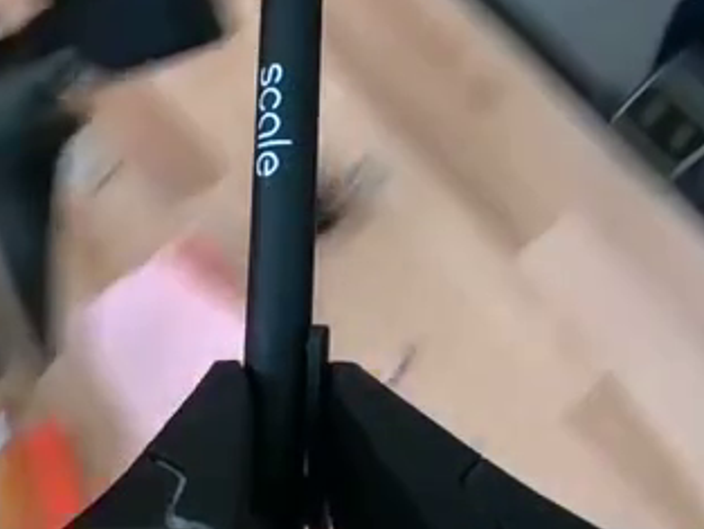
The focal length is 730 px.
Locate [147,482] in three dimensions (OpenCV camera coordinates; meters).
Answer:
(-0.019, 0.021, 0.066)

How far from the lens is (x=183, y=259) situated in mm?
336

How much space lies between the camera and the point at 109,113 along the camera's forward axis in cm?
35.8

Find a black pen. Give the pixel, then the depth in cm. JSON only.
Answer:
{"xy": [289, 133], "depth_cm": 10.4}

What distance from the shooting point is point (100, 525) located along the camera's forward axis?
2.26 inches

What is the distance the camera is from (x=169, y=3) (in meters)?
0.199

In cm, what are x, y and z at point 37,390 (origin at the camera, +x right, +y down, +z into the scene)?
(-13.7, 5.5, 30.0)

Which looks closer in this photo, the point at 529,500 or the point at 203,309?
the point at 529,500

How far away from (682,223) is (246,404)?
0.363m

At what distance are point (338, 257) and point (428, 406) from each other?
0.081 meters

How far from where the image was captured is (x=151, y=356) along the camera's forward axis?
0.315 metres

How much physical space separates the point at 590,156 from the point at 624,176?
0.78 inches

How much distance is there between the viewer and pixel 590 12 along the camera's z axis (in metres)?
1.152

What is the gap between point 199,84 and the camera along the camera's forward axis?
0.375 m

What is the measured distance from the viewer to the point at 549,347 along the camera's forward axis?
359 mm

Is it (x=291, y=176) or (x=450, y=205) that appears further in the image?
(x=450, y=205)

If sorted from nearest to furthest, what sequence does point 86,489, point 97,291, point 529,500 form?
point 529,500, point 86,489, point 97,291

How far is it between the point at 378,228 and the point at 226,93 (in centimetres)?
10.7
